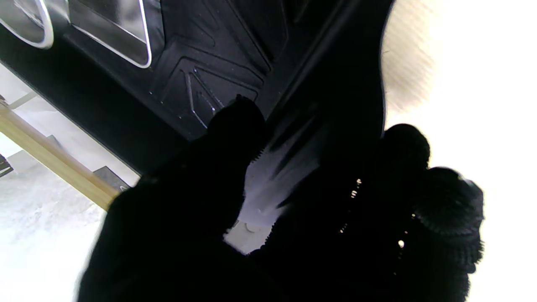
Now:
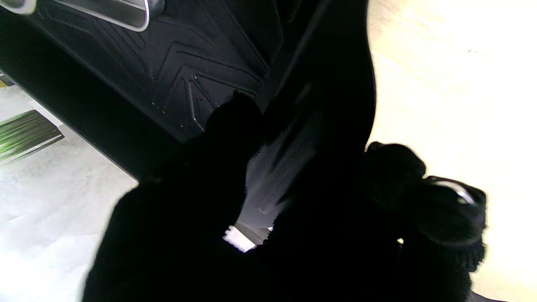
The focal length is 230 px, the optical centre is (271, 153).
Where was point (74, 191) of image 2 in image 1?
[22, 226]
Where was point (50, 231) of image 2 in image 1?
out of view
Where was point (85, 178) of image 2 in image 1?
[35, 212]
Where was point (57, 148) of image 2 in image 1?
[5, 179]
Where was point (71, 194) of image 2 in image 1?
[19, 230]
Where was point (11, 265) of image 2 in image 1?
out of view
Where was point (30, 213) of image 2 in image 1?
out of view
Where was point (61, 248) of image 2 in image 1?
[7, 286]
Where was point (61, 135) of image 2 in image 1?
[10, 164]
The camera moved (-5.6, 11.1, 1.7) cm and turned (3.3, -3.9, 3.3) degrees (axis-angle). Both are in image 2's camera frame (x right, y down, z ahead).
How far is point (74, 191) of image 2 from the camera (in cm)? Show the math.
Same point in image 1: (22, 226)
Lens distortion: too large to triangulate
Depth ≈ 40.5 cm
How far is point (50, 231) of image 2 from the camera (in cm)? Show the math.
Same point in image 1: out of view, so can't triangulate
Depth ≈ 36.9 cm
